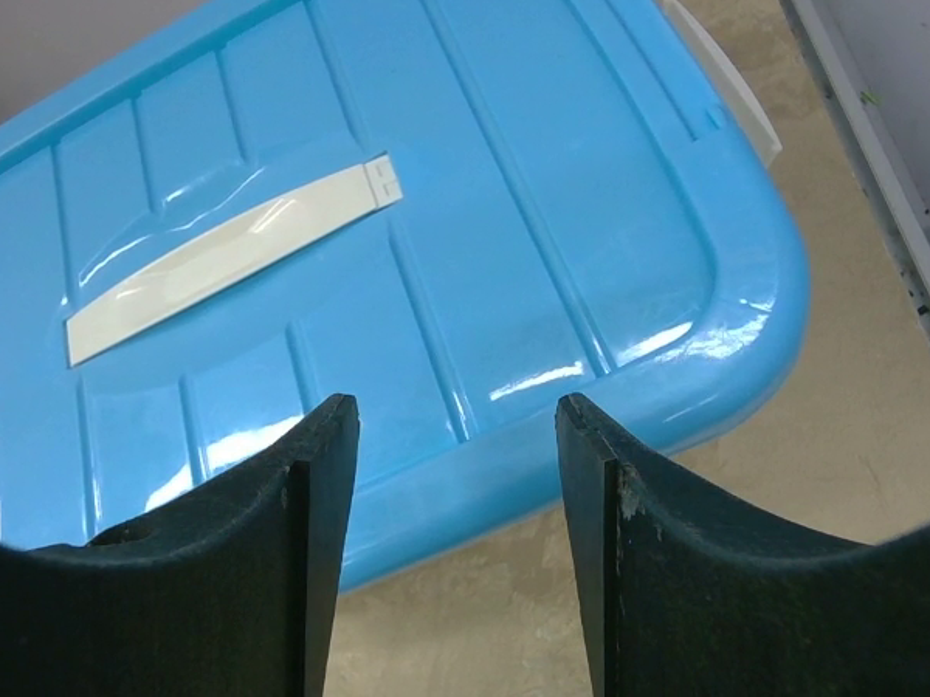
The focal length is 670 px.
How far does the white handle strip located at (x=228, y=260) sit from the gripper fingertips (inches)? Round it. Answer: Approximately 5 inches.
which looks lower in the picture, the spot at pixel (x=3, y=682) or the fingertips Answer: The spot at pixel (x=3, y=682).
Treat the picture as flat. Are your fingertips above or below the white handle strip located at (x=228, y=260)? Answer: Below.
